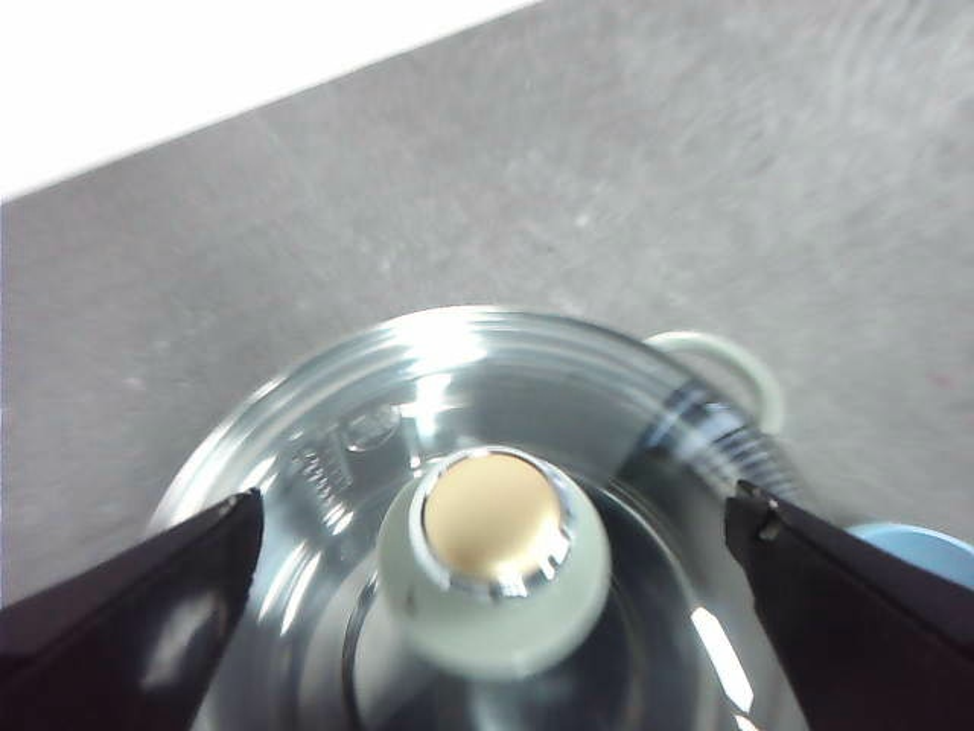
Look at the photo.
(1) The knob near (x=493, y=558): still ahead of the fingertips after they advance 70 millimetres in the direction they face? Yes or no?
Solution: No.
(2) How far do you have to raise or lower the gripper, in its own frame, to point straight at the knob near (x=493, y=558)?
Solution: 41 millimetres down.
